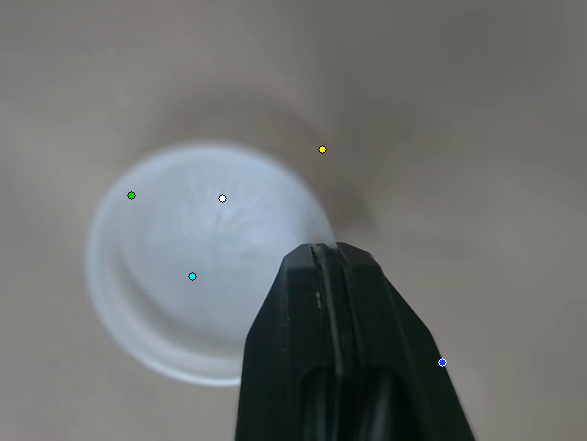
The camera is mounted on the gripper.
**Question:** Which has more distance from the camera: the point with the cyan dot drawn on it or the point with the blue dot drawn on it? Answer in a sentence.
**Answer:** Between the point with the blue dot drawn on it and the point with the cyan dot drawn on it, the greater distance from the camera belongs to the point with the cyan dot drawn on it.

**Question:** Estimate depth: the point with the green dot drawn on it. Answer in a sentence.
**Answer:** The z-distance from the camera to the point with the green dot drawn on it is 10.1 centimeters.

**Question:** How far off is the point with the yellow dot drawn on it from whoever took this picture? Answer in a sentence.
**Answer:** In camera coordinates, the point with the yellow dot drawn on it has a depth of 10.5 centimeters.

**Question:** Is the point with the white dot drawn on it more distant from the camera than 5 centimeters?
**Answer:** Yep

